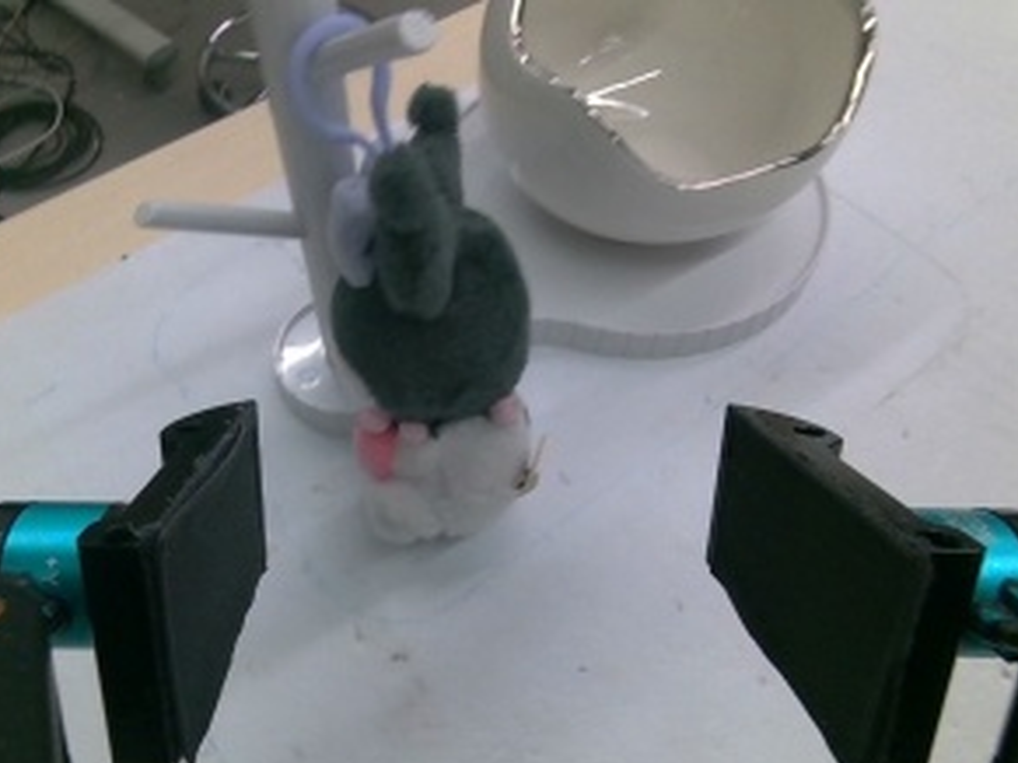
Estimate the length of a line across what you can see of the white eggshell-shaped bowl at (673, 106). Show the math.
True span ≈ 12.2 cm
Opposite edges: (491, 122), (848, 122)
Span in the image = 848 − 491 = 357 px
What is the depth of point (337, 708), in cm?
23.1
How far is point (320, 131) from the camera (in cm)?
17.8
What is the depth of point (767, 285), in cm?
29.3
